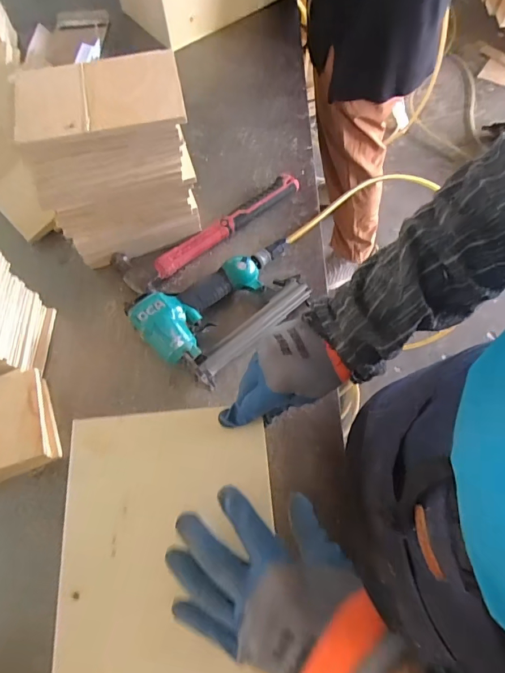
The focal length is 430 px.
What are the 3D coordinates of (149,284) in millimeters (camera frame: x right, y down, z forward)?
(-155, -79, 647)

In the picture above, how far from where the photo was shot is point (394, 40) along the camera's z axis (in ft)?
3.962

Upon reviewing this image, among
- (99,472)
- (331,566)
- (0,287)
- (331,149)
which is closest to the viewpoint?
(331,566)

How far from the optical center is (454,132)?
1893 millimetres

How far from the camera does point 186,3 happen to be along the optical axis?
33.35 inches

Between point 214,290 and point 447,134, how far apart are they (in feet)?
5.768

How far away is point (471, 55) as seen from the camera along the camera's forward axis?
1.961 m

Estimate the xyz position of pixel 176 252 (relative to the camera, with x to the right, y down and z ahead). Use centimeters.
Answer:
(-11.8, -13.2, 67.1)

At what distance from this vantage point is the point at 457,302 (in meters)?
0.399

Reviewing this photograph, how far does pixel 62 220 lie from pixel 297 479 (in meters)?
0.473

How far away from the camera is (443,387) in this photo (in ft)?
1.535

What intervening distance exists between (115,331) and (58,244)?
186 millimetres

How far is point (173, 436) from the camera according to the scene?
45.1 centimetres

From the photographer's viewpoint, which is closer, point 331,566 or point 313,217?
point 331,566

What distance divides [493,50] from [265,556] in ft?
8.066

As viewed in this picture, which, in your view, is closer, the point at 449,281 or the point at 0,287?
the point at 449,281

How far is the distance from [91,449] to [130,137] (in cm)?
35.2

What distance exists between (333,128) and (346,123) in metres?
0.038

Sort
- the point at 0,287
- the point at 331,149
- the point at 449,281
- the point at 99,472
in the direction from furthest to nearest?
the point at 331,149 > the point at 0,287 > the point at 99,472 > the point at 449,281

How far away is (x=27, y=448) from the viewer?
517mm

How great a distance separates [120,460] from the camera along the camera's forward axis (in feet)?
1.447

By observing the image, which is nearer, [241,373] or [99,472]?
[99,472]

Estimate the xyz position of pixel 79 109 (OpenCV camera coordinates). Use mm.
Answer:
(-193, -253, 478)
